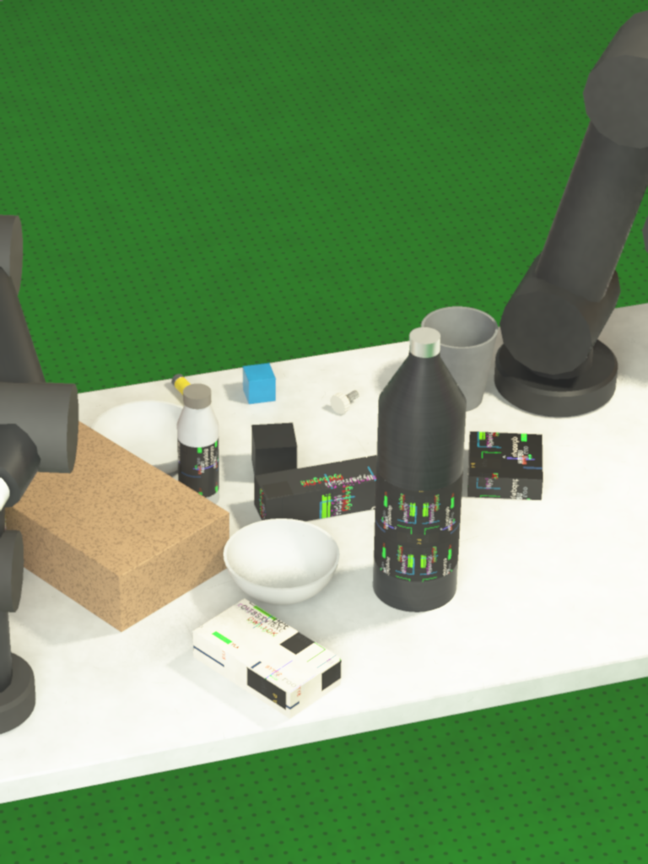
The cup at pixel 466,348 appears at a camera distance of 299 cm.
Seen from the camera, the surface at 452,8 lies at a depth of 533 cm.
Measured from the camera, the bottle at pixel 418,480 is 266 cm away.
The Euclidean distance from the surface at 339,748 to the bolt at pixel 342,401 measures 68 cm.
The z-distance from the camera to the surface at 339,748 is 354 cm.
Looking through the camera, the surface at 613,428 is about 303 cm away.
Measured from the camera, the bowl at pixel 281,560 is 281 cm away.
